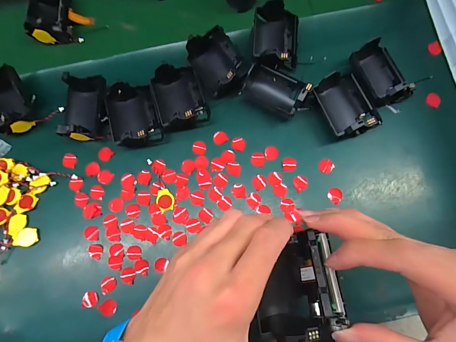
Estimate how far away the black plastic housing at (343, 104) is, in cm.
32.1
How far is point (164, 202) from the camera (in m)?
0.32
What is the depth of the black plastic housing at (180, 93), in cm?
33.1
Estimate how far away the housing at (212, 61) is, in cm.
33.3
